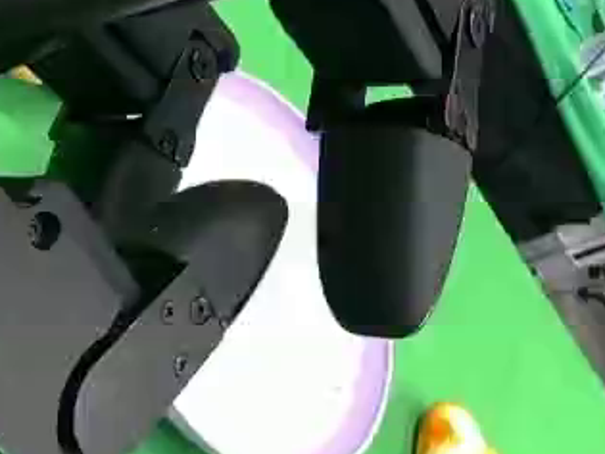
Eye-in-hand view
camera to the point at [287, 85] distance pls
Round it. 47 centimeters.
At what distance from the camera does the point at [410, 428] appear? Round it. 44 centimeters.
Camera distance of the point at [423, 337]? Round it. 50 centimeters.
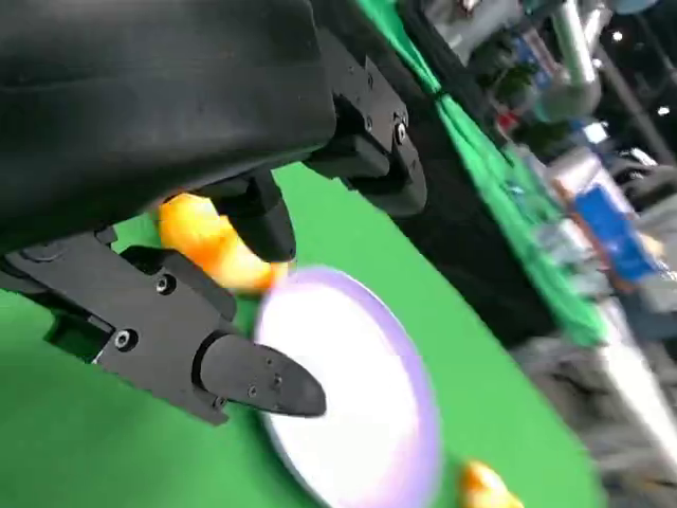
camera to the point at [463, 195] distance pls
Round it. 90 centimeters.
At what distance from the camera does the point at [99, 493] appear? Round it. 18 centimeters.
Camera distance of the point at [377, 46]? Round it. 83 centimeters.
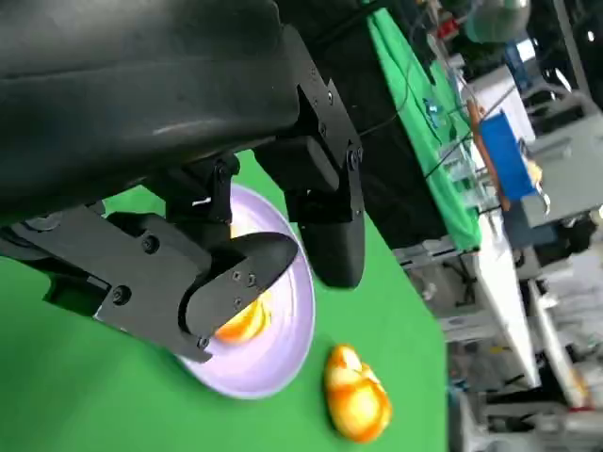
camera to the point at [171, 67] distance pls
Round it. 6 centimeters.
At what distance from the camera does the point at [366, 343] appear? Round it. 52 centimeters.
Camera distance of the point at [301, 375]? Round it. 39 centimeters.
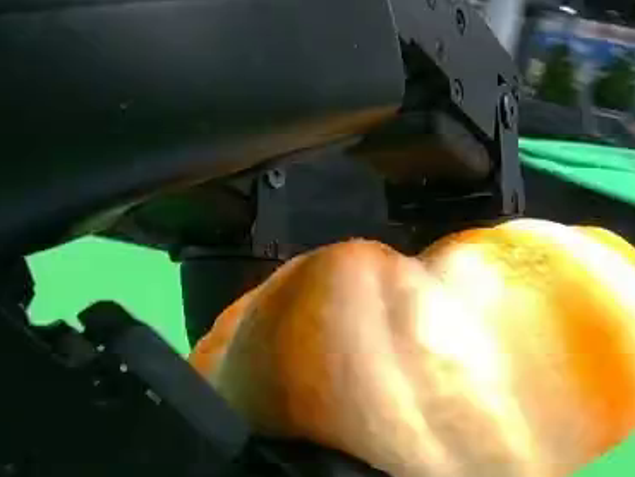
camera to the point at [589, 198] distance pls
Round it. 75 centimeters.
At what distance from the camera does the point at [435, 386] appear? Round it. 10 centimeters.
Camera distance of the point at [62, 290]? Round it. 48 centimeters.
